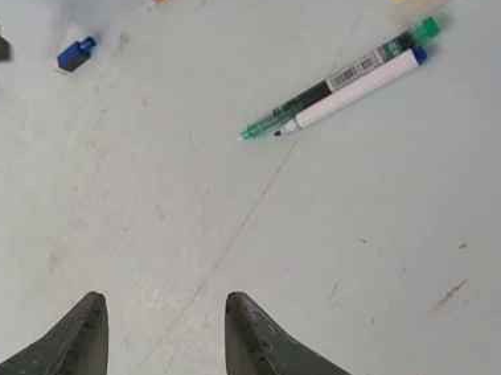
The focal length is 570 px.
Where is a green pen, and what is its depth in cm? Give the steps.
Position in the image: (424, 31)
Edge pixels: (241, 139), (437, 23)
Size in the image = √((437 - 241)² + (139 - 23)²) = 228 px
Physical size ≈ 11.6 cm
Depth = focal length × physical size / size in the image = 570 × 11.6 / 228 = 29.0 cm
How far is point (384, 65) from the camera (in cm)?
29.0
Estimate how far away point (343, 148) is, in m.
0.305
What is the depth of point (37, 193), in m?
0.455
